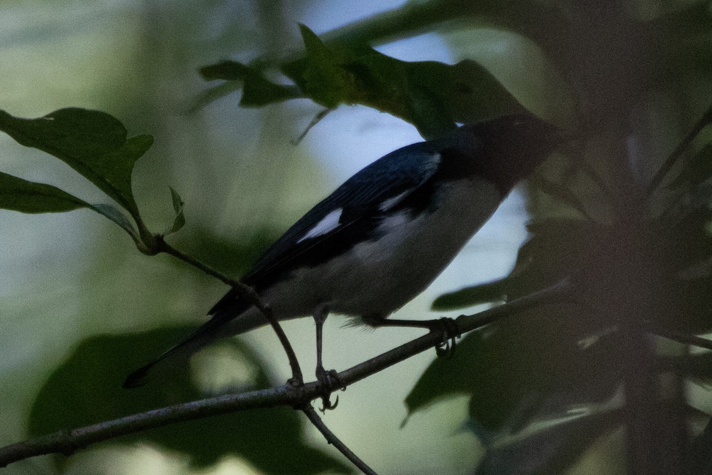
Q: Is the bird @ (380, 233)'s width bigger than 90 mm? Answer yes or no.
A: No.
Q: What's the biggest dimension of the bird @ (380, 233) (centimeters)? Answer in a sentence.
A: The object referred to as the bird @ (380, 233) is roughly 14.6 cm long.
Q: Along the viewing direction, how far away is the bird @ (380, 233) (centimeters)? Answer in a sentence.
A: Seen from the camera, the bird @ (380, 233) lies at a depth of 29.2 cm.
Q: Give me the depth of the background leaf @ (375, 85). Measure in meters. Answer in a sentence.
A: Seen from the camera, the background leaf @ (375, 85) lies at a depth of 0.262 m.
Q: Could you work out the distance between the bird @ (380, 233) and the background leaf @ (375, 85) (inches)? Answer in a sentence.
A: In the real scene, the bird @ (380, 233) and the background leaf @ (375, 85) are separated by 1.9 in, point to point.
